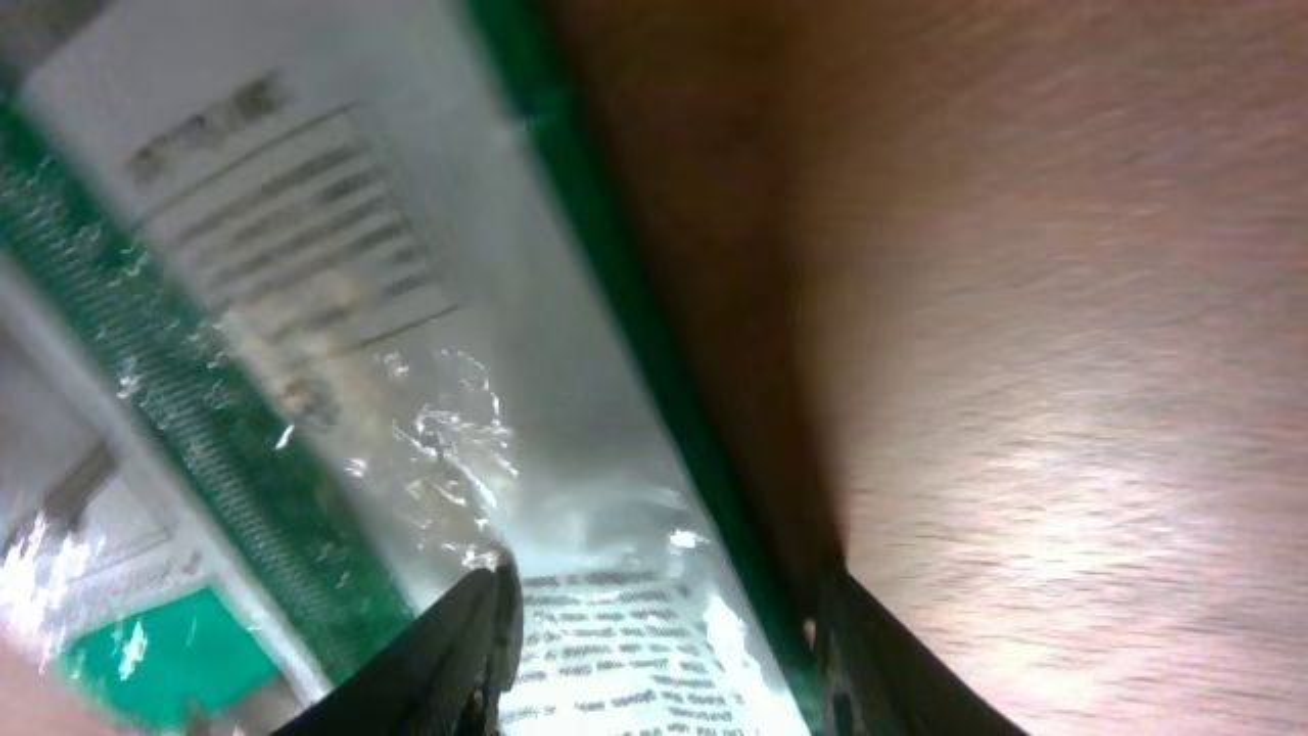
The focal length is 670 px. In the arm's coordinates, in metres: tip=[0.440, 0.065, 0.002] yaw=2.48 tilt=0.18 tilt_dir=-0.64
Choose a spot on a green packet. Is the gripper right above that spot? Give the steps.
Green packet: pixel (334, 344)
Where the gripper would land: (651, 591)
Gap right in the picture ~ -0.045 m
Gap up in the picture ~ 0.036 m
Picture right, in the arm's axes = (cos(yaw), sin(yaw)) = (cos(2.48), sin(2.48)) = (-0.789, 0.614)
Picture up, in the arm's axes = (-sin(yaw), cos(yaw)) = (-0.614, -0.789)
Move = gap right * picture right + gap up * picture up = -0.045 * (-0.789, 0.614) + 0.036 * (-0.614, -0.789) = (0.013, -0.056) m
Target = tip + move = (0.440, 0.065) + (0.013, -0.056) = (0.453, 0.009) m
Distance to move = sqrt(0.013**2 + (-0.056)**2) = 0.057 m
Lined up (within 0.02 m)? 0.057 >= 0.02, so no
